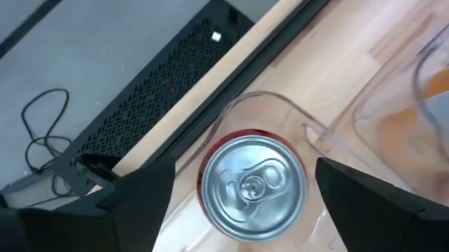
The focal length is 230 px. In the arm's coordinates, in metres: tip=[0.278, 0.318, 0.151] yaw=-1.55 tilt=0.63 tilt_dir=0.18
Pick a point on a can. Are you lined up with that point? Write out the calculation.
Can: pixel (251, 182)
Spot straight below the gripper: (247, 168)
Error right in the picture: about 0.002 m
Error up in the picture: about -0.006 m
Picture right, in the arm's axes = (cos(yaw), sin(yaw)) = (cos(-1.55), sin(-1.55)) = (0.021, -1.000)
Picture up, in the arm's axes = (-sin(yaw), cos(yaw)) = (1.000, 0.021)
Move = error right * picture right + error up * picture up = 0.002 * (0.021, -1.000) + (-0.006) * (1.000, 0.021) = (-0.006, -0.002) m
Goal = tip + move = (0.278, 0.318) + (-0.006, -0.002) = (0.272, 0.316) m
Distance to move = sqrt((-0.006)^2 + (-0.002)^2) = 0.006 m
Lined up (within 0.02 m)? 0.006 < 0.02, so yes
